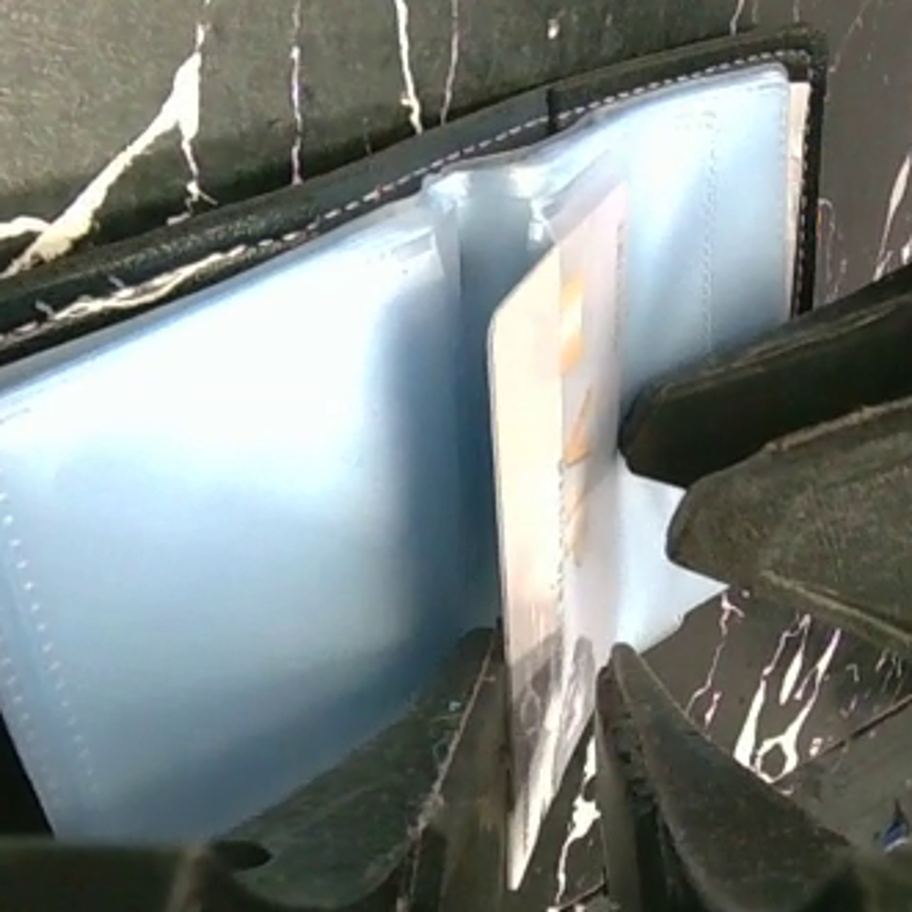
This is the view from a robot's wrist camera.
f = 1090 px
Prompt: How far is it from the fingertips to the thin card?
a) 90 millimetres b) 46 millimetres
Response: b

